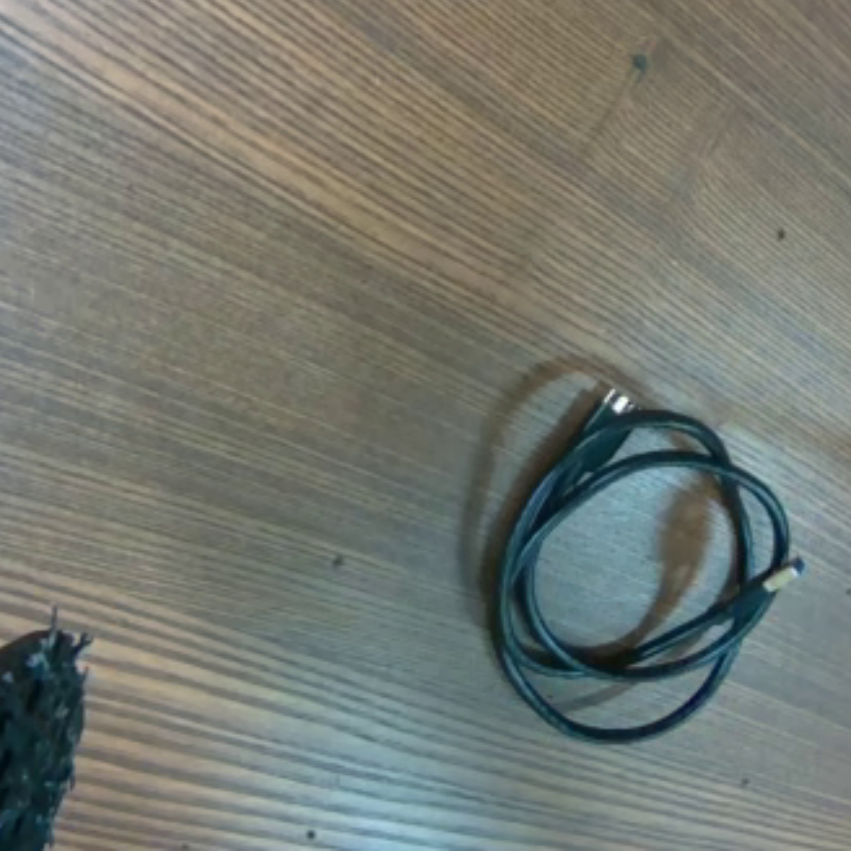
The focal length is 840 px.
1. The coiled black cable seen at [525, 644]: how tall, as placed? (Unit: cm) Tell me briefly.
The coiled black cable seen at [525, 644] rises 1.8 cm from the table.
